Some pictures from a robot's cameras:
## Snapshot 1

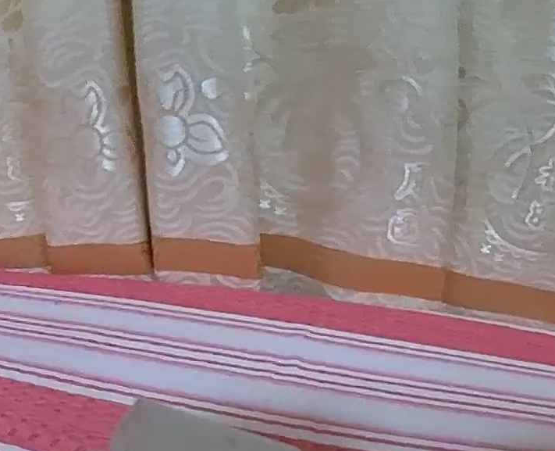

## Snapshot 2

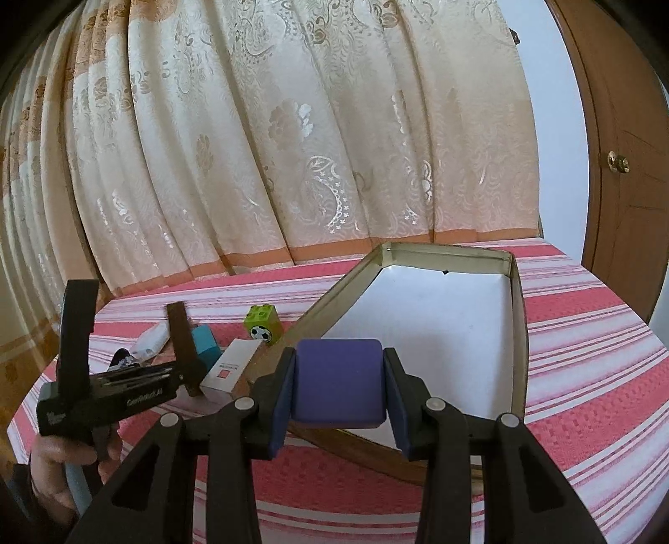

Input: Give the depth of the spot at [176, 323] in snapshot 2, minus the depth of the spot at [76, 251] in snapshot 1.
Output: -16.8 cm
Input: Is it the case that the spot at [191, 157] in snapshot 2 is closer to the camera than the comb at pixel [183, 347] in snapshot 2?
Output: no
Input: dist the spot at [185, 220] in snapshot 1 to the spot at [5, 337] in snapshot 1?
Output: roughly 16.1 cm
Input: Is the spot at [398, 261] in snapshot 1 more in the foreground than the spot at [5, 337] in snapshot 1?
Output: no
